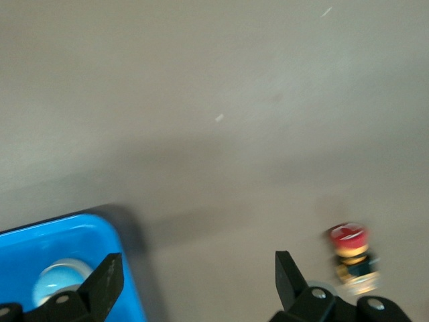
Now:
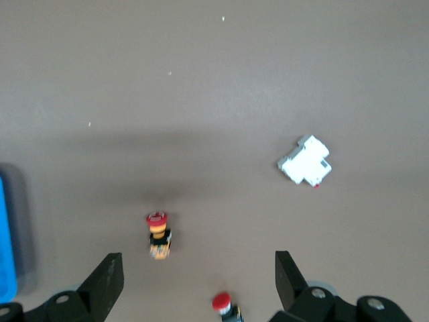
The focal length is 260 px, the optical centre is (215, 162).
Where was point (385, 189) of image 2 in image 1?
out of view
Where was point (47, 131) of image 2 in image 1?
[160, 144]
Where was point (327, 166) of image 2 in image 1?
out of view
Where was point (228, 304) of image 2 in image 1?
out of view
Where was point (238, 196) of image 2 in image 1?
out of view
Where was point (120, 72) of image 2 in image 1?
[252, 29]
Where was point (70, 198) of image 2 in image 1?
[210, 235]
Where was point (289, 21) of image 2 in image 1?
out of view
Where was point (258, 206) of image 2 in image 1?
out of view
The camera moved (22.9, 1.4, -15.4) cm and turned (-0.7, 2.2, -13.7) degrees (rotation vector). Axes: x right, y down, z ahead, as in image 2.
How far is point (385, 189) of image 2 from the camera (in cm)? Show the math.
Match in image 1: out of view, so can't triangulate
Estimated depth ≈ 48.4 cm
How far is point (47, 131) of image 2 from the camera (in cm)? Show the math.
Match in image 1: (160, 144)
Lens distortion: small
With the camera's turn undone = (160, 144) rotated by (0.7, -2.2, 13.7) degrees = (156, 127)
Shift in x = 156 - 47 = 109 px
Pixels from centre = 156 - 215 = -59 px
Depth = (focal length * move right - pixels from centre * move ahead) / shift = (260 * 22.9 - (-59) * (-15.4)) / 109 = (5954 - 908.6) / 109 = 5045.4 / 109 = 46.3 cm
